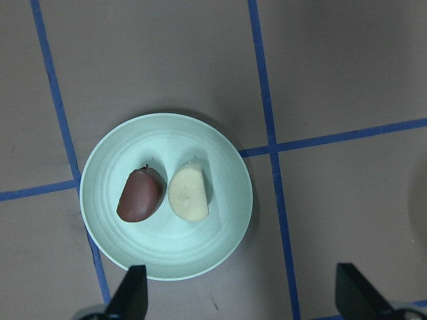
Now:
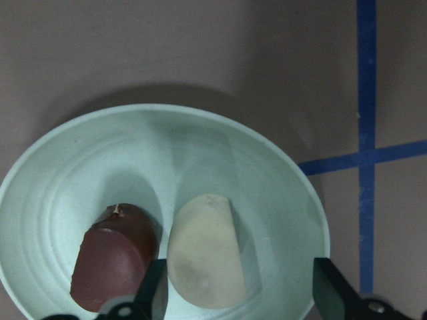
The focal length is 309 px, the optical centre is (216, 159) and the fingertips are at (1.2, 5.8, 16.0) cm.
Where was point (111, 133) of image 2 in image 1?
[146, 130]
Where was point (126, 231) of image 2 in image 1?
[149, 174]
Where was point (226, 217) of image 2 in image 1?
[199, 172]
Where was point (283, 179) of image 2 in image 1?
[229, 156]
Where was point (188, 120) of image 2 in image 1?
[182, 123]
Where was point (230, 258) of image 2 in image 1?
[199, 189]
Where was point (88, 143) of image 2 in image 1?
[134, 135]
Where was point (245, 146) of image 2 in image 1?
[209, 137]
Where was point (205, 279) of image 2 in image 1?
[186, 200]
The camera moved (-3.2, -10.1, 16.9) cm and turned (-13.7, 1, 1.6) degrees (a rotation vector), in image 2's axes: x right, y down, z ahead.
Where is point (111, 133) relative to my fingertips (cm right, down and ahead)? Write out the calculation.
In image 1: (146, 130)
Lens distortion: small
Corrected for the turn = (146, 130) rotated by (13.7, -1, -1.6) degrees = (135, 54)
Disparity in y = 54 - 133 = -79 px
Pixels from centre = 54 - 159 = -105 px
Depth = (focal length · move down - pixels from centre · move ahead) / disparity = (309 · (-10.1) - (-105) · 16.9) / (-79) = (-3120.9 - (-1774.5)) / (-79) = -1346.4 / (-79) = 17.0 cm
Right of the camera = (x - centre x) · depth / focal length = (111 - 216) · 17.0 / 309 = -5.8 cm
Down from the camera = (y - centre y) · depth / focal length = (133 - 159) · 17.0 / 309 = -1.4 cm
Offset = (right, down, depth) - fingertips = (-5.8, -1.4, 17.0) - (1.2, 5.8, 16.0) = (-7.0, -7.2, 1.0) cm
Is that point where the fingertips would close? no
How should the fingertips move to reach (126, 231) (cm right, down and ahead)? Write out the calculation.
In image 1: (149, 174)
Lens distortion: small
Corrected for the turn = (149, 174) rotated by (13.7, -1, -1.6) degrees = (142, 101)
Disparity in y = 101 - 231 = -130 px
Pixels from centre = 101 - 159 = -58 px
Depth = (focal length · move down - pixels from centre · move ahead) / disparity = (309 · (-10.1) - (-58) · 16.9) / (-130) = (-3120.9 - (-980.2)) / (-130) = -2140.7 / (-130) = 16.5 cm
Right of the camera = (x - centre x) · depth / focal length = (126 - 216) · 16.5 / 309 = -4.8 cm
Down from the camera = (y - centre y) · depth / focal length = (231 - 159) · 16.5 / 309 = 3.8 cm
Offset = (right, down, depth) - fingertips = (-4.8, 3.8, 16.5) - (1.2, 5.8, 16.0) = (-6.0, -2.0, 0.5) cm
Is that point where the fingertips would close? no
